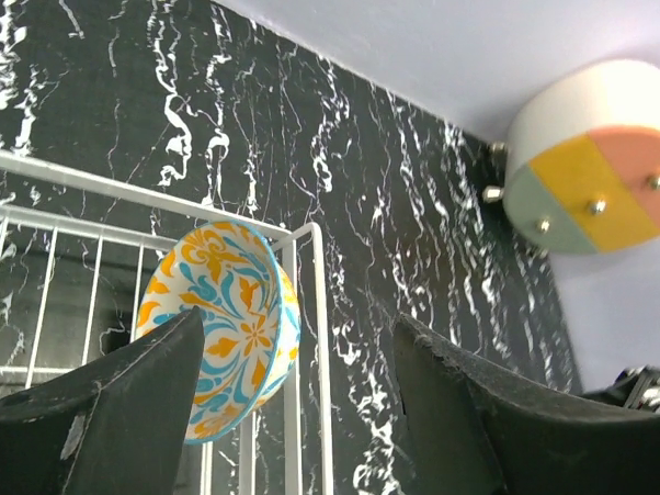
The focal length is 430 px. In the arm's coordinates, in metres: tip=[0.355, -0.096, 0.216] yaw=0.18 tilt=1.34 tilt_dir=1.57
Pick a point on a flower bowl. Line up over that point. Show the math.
Flower bowl: at (223, 269)
Going straight down, the gripper lands at: (123, 384)
Offset right in the picture ≈ 0.028 m
Offset up in the picture ≈ 0.066 m
Picture right, in the arm's axes = (cos(yaw), sin(yaw)) = (cos(0.18), sin(0.18)) = (0.984, 0.179)
Picture up, in the arm's axes = (-sin(yaw), cos(yaw)) = (-0.179, 0.984)
Move = offset right * picture right + offset up * picture up = 0.028 * (0.984, 0.179) + 0.066 * (-0.179, 0.984) = (0.016, 0.070) m
New position = tip + move = (0.355, -0.096) + (0.016, 0.070) = (0.371, -0.026) m
Length of the move = sqrt(0.016^2 + 0.070^2) = 0.072 m
Lined up before the move (within 0.02 m)? 0.072 >= 0.02, so no
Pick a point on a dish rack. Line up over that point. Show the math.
Dish rack: at (57, 178)
Going straight down, the gripper lands at: (123, 384)
Offset right in the picture ≈ -0.075 m
Offset up in the picture ≈ 0.084 m
Picture right, in the arm's axes = (cos(yaw), sin(yaw)) = (cos(0.18), sin(0.18)) = (0.984, 0.179)
Picture up, in the arm's axes = (-sin(yaw), cos(yaw)) = (-0.179, 0.984)
Move = offset right * picture right + offset up * picture up = -0.075 * (0.984, 0.179) + 0.084 * (-0.179, 0.984) = (-0.089, 0.069) m
New position = tip + move = (0.355, -0.096) + (-0.089, 0.069) = (0.266, -0.027) m
Length of the move = sqrt((-0.089)^2 + 0.069^2) = 0.113 m
Lined up before the move (within 0.02 m)? 0.113 >= 0.02, so no
